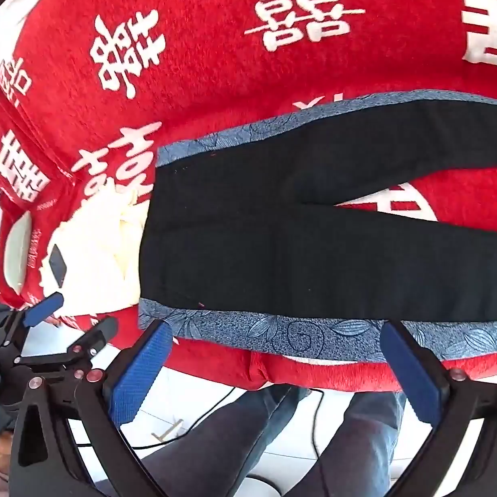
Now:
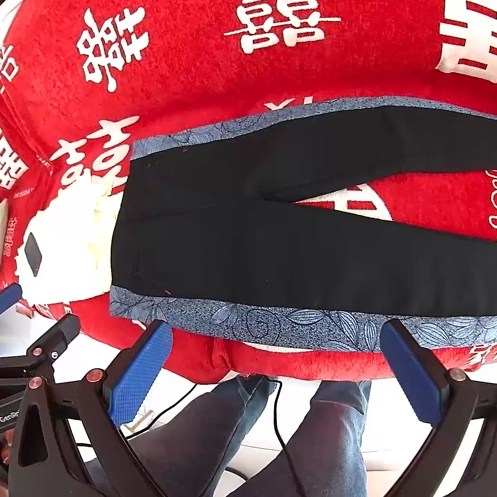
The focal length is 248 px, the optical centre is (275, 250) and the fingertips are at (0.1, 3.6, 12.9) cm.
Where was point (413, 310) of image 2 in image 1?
[461, 316]
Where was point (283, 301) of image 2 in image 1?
[326, 311]
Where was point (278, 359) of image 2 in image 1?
[320, 371]
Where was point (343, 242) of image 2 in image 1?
[388, 246]
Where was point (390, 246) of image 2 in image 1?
[434, 248]
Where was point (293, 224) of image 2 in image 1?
[333, 229]
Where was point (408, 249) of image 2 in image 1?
[454, 251]
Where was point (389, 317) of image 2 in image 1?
[437, 324]
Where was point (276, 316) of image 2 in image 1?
[319, 328]
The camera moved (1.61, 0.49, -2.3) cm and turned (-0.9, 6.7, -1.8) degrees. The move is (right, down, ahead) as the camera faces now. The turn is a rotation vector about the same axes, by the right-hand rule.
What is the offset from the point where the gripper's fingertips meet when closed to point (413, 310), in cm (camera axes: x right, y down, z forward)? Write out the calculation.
Same point in image 1: (461, 316)
Lens distortion: too large to triangulate
Estimated depth ~ 28.6 cm
Right of the camera ~ 18.3 cm
Down from the camera ~ 8.0 cm
From the fingertips = (right, down, depth) - fingertips = (18.3, 8.0, 28.6) - (0.1, 3.6, 12.9) = (18.2, 4.4, 15.7) cm
Would closing now pinch that exact spot? no
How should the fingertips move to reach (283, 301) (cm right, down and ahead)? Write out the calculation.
Same point in image 1: (326, 311)
Lens distortion: too large to triangulate
Estimated depth ~ 32.9 cm
Right of the camera = (x - centre x) * depth / focal length = (283 - 275) * 32.9 / 248 = 1.1 cm
Down from the camera = (y - centre y) * depth / focal length = (301 - 250) * 32.9 / 248 = 6.8 cm
From the fingertips = (right, down, depth) - fingertips = (1.1, 6.8, 32.9) - (0.1, 3.6, 12.9) = (1.0, 3.2, 20.0) cm
Would closing now pinch that exact spot? no
